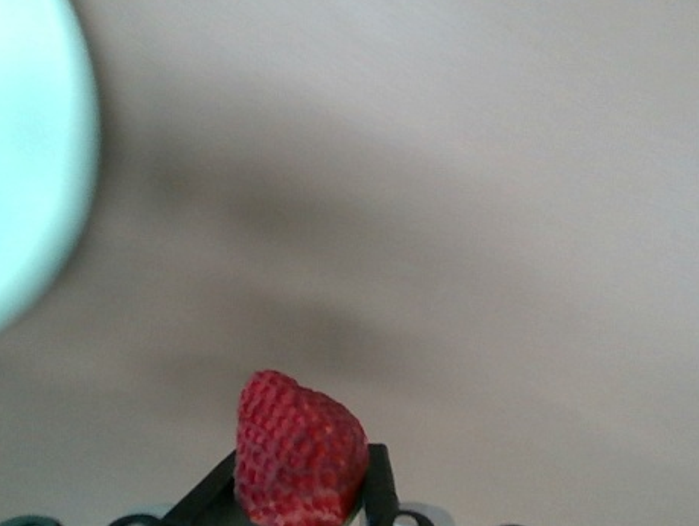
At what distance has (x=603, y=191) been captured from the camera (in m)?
0.25

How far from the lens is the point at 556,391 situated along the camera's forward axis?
0.28 meters

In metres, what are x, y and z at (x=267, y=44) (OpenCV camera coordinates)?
(-0.031, -0.082, 0.219)

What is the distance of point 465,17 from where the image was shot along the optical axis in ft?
0.73

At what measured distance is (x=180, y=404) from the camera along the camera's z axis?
0.26 meters

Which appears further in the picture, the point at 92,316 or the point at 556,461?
the point at 556,461

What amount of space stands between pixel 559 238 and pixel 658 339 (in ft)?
0.24

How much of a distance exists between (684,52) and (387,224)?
0.447 ft

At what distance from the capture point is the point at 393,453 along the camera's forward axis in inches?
11.09

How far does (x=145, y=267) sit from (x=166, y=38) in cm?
9.0

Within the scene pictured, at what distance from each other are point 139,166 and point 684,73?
0.22 meters

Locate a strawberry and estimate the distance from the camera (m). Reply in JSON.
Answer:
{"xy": [299, 458], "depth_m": 0.128}

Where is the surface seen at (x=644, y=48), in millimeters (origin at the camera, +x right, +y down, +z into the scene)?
(117, -85, 232)

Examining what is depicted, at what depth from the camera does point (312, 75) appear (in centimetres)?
22.4

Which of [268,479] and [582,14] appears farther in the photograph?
[582,14]

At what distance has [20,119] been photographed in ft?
0.69

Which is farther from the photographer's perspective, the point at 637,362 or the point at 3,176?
the point at 637,362

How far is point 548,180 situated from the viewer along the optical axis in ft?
0.81
